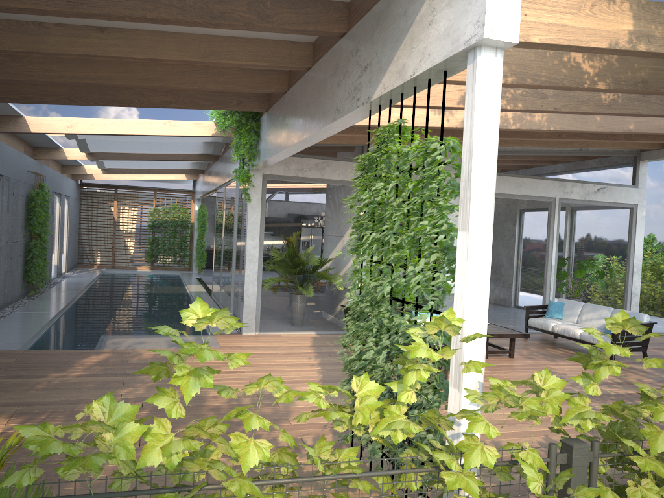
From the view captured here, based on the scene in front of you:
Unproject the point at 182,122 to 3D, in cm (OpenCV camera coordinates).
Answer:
(-267, -226, 1026)

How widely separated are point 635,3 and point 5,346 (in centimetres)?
814

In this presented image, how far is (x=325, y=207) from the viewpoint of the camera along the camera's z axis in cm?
983

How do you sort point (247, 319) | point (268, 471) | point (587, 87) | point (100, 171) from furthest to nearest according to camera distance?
point (100, 171) > point (247, 319) > point (587, 87) > point (268, 471)

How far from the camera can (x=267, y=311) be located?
31.5 feet

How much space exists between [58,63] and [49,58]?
99 mm

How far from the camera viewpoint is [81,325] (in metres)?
9.95

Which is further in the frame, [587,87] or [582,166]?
[582,166]

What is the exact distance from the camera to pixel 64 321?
10239 mm

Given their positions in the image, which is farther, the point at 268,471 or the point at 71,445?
the point at 268,471

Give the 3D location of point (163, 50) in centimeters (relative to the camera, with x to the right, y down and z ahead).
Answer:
(-160, -187, 544)

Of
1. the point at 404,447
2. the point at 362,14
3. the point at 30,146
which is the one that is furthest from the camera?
the point at 30,146

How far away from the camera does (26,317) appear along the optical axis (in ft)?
33.0

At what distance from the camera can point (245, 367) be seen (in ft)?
23.6

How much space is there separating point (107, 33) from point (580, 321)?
8.47m

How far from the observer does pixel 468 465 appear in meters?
2.18

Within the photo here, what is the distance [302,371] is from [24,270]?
8.15 metres

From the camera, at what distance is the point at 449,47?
3.05 metres

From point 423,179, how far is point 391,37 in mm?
1103

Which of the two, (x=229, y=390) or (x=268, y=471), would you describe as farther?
(x=268, y=471)

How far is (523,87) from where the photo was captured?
5528mm

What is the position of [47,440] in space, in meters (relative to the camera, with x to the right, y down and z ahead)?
(-0.81, 0.55, 1.64)

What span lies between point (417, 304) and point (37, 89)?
606cm
